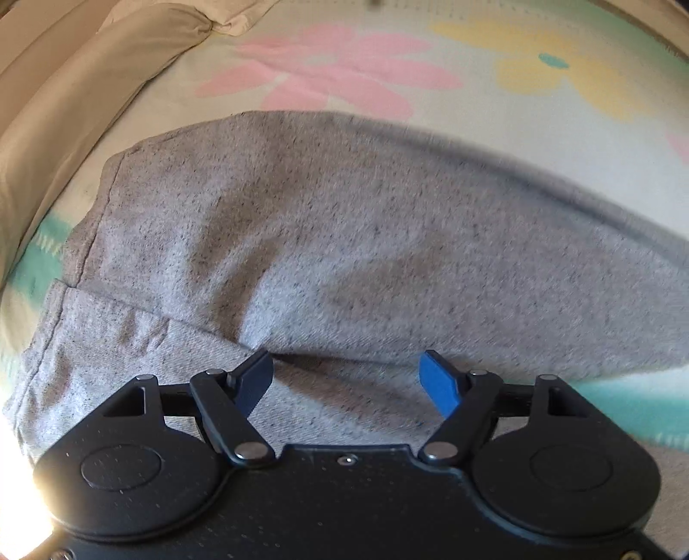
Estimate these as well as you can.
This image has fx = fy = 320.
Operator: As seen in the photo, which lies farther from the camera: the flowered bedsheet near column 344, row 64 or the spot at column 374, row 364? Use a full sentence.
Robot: Seen from the camera, of the flowered bedsheet near column 344, row 64 and the spot at column 374, row 364 the further one is the flowered bedsheet near column 344, row 64.
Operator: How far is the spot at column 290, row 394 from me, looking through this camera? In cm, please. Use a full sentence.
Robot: The distance from the camera to the spot at column 290, row 394 is 14.3 cm.
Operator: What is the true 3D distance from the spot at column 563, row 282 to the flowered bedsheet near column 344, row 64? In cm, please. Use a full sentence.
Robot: From the spot at column 563, row 282 to the flowered bedsheet near column 344, row 64 it is 25.7 cm.
